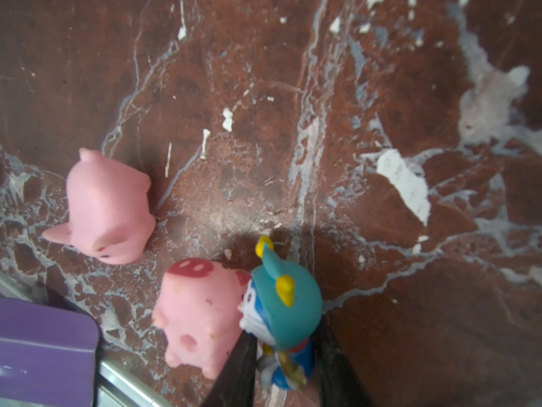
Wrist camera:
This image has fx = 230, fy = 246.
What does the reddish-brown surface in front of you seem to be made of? It looks like marble or a similar stone with pale veins.
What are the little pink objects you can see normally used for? Play or decoration
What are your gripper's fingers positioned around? They are on either side of a small figurine with a teal top and yellow details.
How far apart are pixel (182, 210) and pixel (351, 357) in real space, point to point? 9.7 cm or so.
